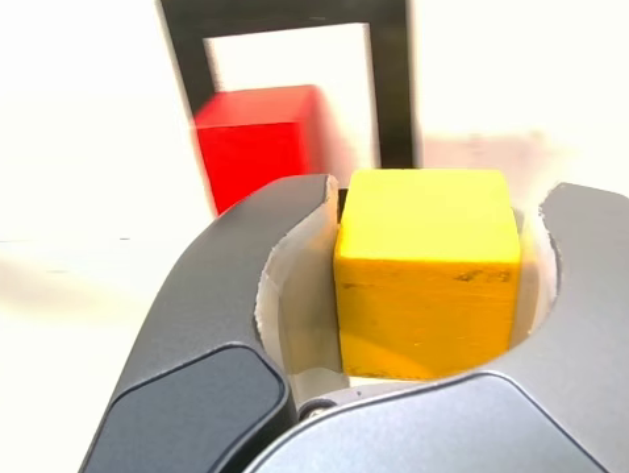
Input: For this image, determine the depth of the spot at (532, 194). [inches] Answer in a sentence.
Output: From where the picture was taken, the spot at (532, 194) is about 8.6 inches away.
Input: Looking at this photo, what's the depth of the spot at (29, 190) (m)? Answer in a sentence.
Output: The z-distance from the camera to the spot at (29, 190) is 0.261 meters.
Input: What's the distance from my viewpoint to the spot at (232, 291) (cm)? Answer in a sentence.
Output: The spot at (232, 291) appears at a camera distance of 8.3 centimeters.
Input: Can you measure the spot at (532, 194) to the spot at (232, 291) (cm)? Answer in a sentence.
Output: Taking depth into account, the spot at (532, 194) and the spot at (232, 291) are 17.5 centimeters apart.
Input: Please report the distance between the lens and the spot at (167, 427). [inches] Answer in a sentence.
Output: The spot at (167, 427) appears at a camera distance of 2.6 inches.
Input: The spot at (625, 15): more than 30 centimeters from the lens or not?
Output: Nope.
